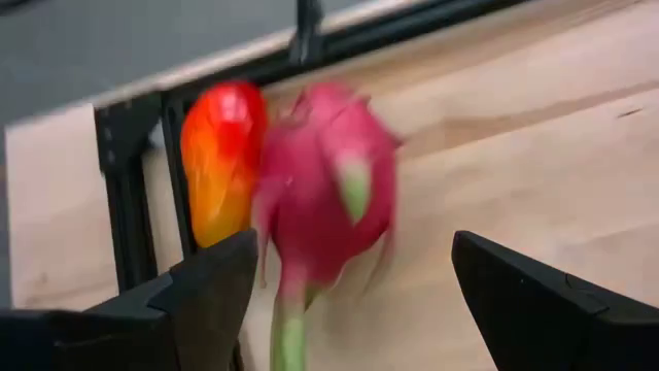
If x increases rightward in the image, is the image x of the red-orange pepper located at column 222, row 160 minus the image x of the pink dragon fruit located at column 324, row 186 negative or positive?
negative
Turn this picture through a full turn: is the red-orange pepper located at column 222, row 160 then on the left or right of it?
left
